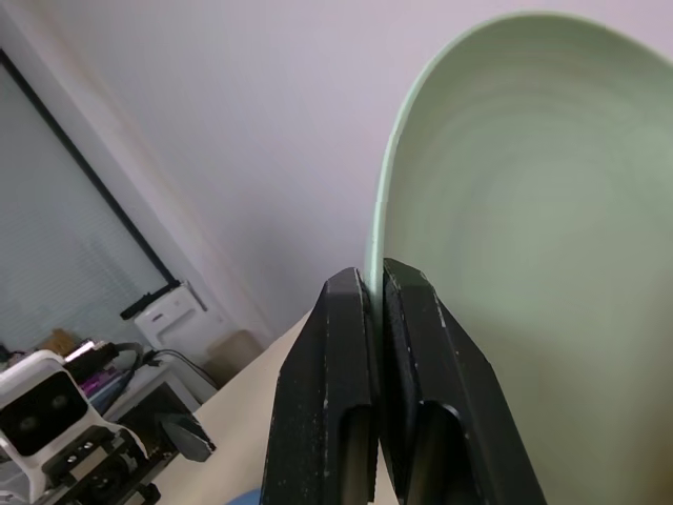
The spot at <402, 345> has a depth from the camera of 69 millimetres.
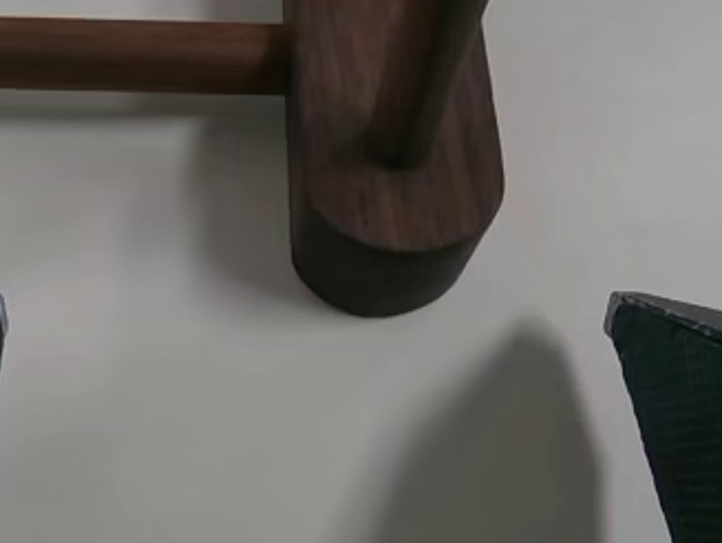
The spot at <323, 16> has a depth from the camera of 118 millimetres.
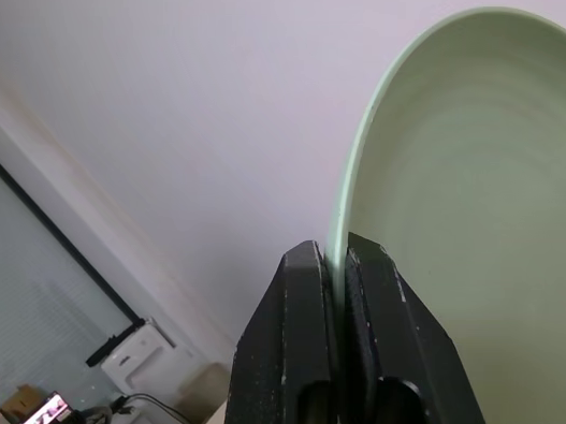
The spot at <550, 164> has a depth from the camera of 165 millimetres.
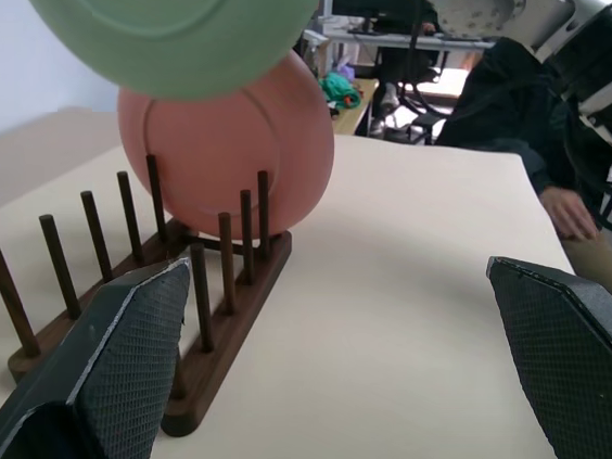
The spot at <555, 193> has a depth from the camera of 843 millimetres.
